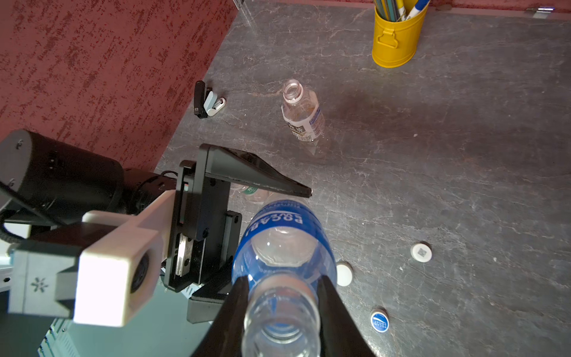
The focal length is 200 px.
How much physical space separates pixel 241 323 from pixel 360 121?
46.4cm

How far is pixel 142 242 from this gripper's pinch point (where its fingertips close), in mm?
70

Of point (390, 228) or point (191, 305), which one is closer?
point (191, 305)

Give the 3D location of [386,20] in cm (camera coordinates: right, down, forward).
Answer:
(20.2, -27.9, 38.7)

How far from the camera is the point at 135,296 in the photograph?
0.094 meters

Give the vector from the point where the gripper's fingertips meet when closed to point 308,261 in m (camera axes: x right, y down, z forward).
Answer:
(0.012, -0.011, 0.002)

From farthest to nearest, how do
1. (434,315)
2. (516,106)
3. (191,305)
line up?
1. (516,106)
2. (434,315)
3. (191,305)

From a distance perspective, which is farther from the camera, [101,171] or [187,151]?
[187,151]

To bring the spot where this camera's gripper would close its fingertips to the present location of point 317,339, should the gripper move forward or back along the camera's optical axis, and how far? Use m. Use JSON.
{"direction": "back", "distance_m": 0.025}

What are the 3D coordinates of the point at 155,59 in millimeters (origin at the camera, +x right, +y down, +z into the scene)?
(-382, -325, 602)

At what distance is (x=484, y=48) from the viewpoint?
1.332ft

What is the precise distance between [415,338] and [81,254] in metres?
0.464

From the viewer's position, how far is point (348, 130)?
46.5 centimetres

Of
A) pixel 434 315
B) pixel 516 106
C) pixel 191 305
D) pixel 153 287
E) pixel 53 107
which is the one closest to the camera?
pixel 153 287

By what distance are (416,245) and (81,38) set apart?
82.5 cm

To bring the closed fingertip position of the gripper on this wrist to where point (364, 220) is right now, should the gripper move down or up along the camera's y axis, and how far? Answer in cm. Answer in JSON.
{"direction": "down", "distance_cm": 3.6}

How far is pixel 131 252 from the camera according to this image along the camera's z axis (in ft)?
0.285

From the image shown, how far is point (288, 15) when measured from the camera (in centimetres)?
61.8

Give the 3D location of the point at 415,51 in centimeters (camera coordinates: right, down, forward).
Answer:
(30.3, -25.9, 45.3)

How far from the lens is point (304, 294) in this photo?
79mm

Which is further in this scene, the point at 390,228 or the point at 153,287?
the point at 390,228

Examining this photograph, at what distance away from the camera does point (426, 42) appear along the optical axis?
44.9 cm

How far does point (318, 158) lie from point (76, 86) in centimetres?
60.8

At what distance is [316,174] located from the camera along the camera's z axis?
0.468 m

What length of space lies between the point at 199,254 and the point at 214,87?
60.6cm

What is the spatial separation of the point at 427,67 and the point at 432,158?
0.639 ft

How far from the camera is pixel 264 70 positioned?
598 millimetres
